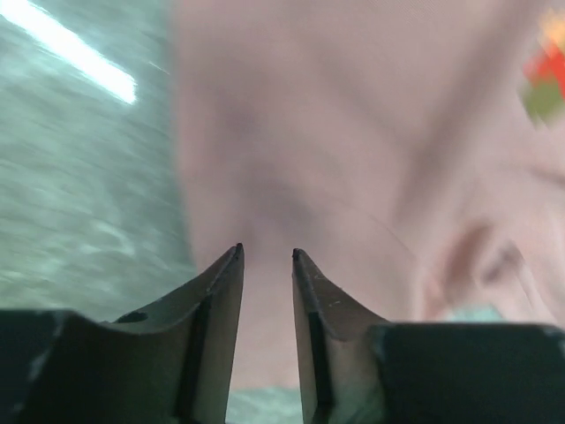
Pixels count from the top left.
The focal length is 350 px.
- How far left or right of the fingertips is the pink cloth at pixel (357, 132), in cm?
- Centering the tool tip on the pink cloth at pixel (357, 132) calls for a sideways translation of 4.4 cm to the right.
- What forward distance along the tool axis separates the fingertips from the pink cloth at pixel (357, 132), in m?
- The fingertips would come level with the pink cloth at pixel (357, 132) after a forward move of 0.063 m.
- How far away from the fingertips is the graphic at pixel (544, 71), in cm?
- The graphic at pixel (544, 71) lies roughly 17.5 cm from the fingertips.
